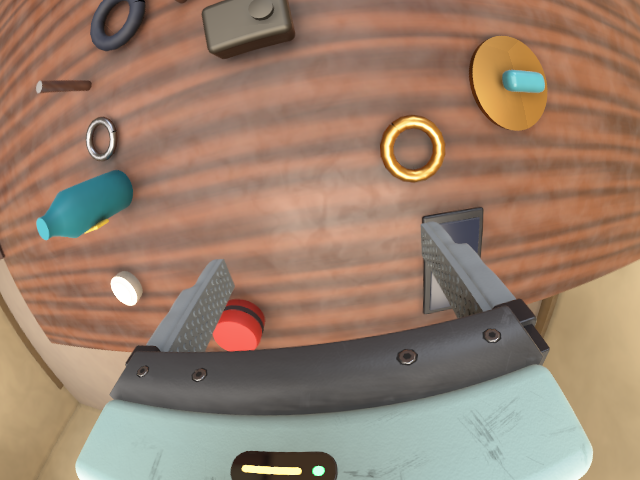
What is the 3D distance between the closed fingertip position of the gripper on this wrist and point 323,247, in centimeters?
20.4

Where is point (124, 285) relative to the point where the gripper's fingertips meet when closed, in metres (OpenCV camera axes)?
(-0.315, 0.064, 0.215)

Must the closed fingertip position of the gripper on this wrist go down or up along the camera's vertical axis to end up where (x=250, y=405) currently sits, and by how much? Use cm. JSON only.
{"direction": "down", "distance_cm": 2.6}

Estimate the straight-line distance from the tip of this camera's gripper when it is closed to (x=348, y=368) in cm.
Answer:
9.8

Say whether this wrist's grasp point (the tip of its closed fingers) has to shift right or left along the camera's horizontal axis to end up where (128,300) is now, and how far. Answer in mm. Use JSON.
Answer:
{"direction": "left", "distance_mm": 318}

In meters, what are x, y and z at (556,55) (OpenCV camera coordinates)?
(0.330, -0.257, 0.225)

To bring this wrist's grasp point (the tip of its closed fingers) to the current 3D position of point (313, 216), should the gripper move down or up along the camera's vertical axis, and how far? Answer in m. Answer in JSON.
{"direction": "up", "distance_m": 0.038}

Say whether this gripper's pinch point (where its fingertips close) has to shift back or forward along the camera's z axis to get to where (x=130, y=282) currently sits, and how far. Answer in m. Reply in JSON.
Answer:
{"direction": "forward", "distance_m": 0.220}

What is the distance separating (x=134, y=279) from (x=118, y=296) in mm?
47

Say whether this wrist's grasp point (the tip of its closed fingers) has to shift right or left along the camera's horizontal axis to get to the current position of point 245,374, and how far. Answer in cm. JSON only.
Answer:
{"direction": "left", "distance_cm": 1.9}

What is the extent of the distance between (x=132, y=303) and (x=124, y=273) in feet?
0.17

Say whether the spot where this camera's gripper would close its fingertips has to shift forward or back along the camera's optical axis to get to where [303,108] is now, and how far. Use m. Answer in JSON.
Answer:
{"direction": "forward", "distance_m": 0.133}

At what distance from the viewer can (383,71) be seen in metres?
0.27

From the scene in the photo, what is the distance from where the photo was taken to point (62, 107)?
0.27 meters

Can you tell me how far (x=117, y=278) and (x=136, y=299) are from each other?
0.155ft

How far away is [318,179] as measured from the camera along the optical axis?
320 mm

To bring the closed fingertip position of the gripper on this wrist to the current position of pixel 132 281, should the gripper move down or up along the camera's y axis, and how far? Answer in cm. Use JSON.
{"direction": "down", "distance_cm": 5.8}

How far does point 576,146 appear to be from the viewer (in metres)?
0.28

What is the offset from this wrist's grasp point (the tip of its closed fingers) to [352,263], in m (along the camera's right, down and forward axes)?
(0.042, 0.021, 0.213)

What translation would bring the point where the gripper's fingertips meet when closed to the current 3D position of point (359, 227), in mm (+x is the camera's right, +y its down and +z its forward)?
(48, -25, 191)
